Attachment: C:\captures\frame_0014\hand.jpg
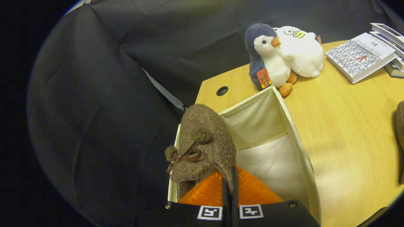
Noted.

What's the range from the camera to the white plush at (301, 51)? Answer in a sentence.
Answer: It's about 10.4 in away.
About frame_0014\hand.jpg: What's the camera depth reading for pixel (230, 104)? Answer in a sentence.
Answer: I'd say 19.3 in.
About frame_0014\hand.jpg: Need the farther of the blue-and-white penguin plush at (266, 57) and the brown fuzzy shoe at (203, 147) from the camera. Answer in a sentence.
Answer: The blue-and-white penguin plush, it's more distant.
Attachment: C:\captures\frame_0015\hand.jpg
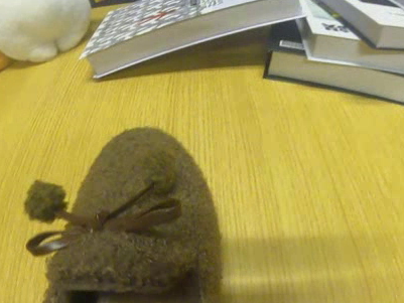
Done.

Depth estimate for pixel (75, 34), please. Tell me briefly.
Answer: Roughly 16.4 in from the viewpoint.
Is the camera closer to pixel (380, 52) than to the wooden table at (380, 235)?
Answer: no
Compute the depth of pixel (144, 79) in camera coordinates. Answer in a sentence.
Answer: It's about 13.5 in away.
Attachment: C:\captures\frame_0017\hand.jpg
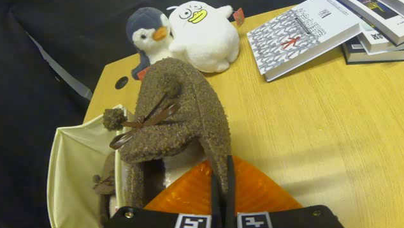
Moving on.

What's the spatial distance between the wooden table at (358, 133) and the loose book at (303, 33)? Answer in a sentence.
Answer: It comes to 10.2 in.
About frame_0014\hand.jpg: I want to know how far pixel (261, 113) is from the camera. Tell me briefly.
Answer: About 8.5 in.
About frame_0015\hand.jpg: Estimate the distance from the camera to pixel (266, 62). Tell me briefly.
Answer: 13.8 in.
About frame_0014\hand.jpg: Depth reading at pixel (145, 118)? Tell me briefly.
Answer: Roughly 30.6 in from the viewpoint.
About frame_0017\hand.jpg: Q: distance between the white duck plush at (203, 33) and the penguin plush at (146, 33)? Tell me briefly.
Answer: Around 4.9 in, point to point.
